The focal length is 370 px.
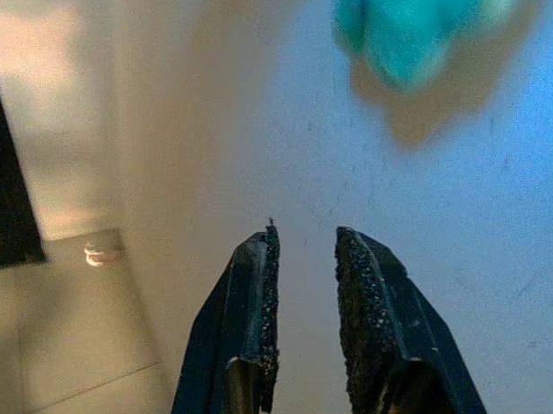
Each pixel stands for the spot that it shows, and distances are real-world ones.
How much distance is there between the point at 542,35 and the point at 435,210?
7.9 cm

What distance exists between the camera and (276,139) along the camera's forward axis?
0.920 ft

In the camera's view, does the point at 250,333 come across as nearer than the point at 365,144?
Yes

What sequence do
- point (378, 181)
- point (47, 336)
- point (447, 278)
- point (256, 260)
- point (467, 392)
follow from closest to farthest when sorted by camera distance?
point (467, 392), point (256, 260), point (447, 278), point (378, 181), point (47, 336)

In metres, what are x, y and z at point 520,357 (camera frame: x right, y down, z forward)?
(0.098, 0.060, 0.146)

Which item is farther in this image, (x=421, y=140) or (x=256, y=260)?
(x=421, y=140)

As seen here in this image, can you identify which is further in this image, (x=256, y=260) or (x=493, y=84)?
(x=493, y=84)

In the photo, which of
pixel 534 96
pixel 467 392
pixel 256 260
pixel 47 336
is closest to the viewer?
pixel 467 392

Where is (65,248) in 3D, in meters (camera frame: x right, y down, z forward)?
(-0.509, 0.099, 0.861)

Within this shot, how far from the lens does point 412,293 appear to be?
0.268 ft

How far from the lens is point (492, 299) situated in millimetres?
153

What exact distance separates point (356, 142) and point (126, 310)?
0.787 m

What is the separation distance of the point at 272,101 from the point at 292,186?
6.9 cm

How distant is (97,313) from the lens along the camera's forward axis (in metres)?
0.820

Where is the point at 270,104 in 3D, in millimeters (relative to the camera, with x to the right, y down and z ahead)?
(-5, -81, 281)

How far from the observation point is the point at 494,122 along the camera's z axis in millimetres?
143

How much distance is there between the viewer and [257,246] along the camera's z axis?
9.7 cm

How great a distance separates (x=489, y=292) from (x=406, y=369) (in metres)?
0.108

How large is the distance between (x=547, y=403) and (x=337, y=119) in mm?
167

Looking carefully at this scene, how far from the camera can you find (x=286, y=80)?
260mm

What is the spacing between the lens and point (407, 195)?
0.606 feet

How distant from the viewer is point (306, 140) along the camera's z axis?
250mm
